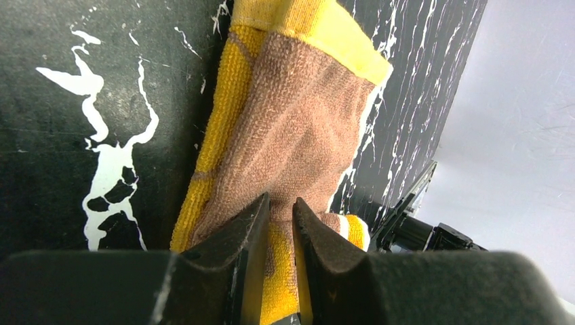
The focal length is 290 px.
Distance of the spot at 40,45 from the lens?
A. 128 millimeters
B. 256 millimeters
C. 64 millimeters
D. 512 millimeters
C. 64 millimeters

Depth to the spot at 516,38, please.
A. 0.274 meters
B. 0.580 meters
B. 0.580 meters

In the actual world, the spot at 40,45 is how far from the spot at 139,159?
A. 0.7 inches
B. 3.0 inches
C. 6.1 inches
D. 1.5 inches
D. 1.5 inches

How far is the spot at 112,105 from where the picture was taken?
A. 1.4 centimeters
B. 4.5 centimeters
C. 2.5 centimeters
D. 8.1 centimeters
D. 8.1 centimeters

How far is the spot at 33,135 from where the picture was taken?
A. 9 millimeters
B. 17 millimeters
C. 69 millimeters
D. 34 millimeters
C. 69 millimeters

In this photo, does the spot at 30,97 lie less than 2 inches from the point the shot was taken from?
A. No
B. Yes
A. No

